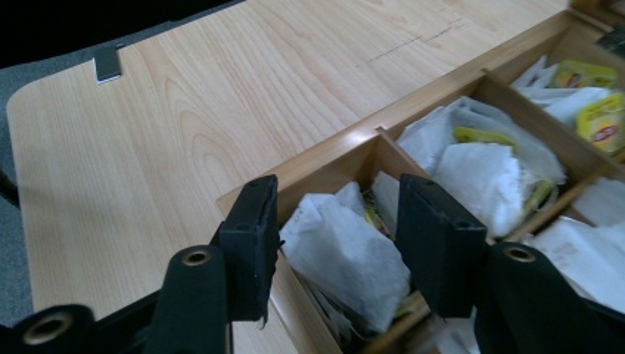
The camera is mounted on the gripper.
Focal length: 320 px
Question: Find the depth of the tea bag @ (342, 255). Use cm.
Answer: 13.2 centimeters.

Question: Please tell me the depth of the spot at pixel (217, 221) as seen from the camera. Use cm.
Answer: 21.0 centimeters.

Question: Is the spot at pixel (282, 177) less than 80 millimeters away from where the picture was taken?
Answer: No.

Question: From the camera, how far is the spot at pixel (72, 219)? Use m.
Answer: 0.217 meters.

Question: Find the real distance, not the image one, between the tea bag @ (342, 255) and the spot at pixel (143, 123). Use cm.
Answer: 21.0 centimeters.

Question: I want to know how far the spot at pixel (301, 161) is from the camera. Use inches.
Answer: 5.6 inches.

